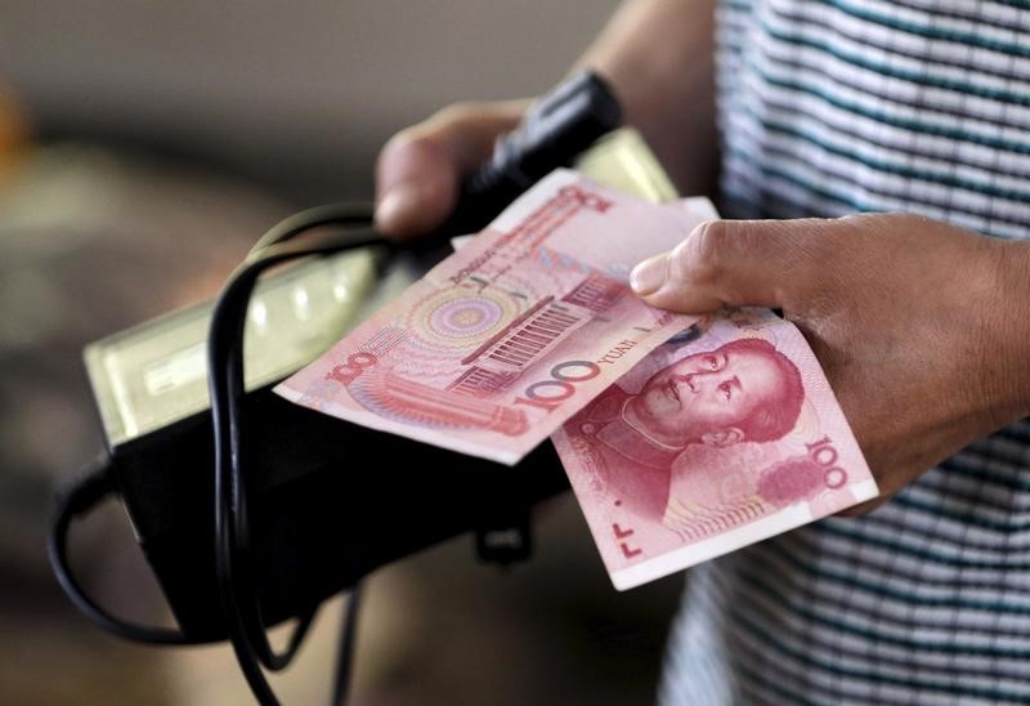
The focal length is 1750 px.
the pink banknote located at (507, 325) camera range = 20.0 in.
